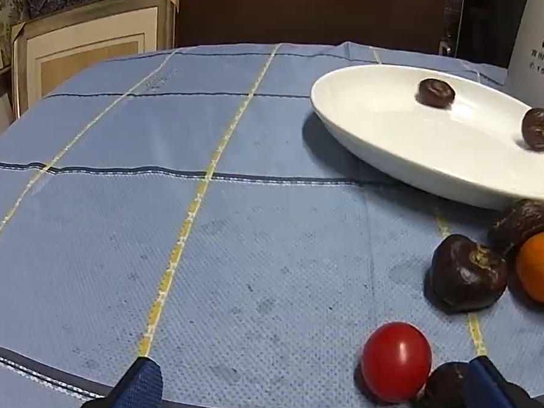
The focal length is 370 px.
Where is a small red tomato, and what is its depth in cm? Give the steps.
Location: (396, 358)
Endpoints: (360, 362), (431, 362)
Span in pixels = 431 - 360 = 71 px
Actual span ≈ 2.8 cm
Distance = focal length * actual span / span in pixels = 370 * 2.8 / 71 = 14.6 cm
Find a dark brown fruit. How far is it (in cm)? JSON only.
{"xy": [469, 276], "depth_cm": 16.9}
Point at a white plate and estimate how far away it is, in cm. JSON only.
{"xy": [466, 153], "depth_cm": 29.7}
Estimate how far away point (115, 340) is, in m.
0.157
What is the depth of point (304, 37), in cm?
99.4
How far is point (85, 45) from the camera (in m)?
0.889
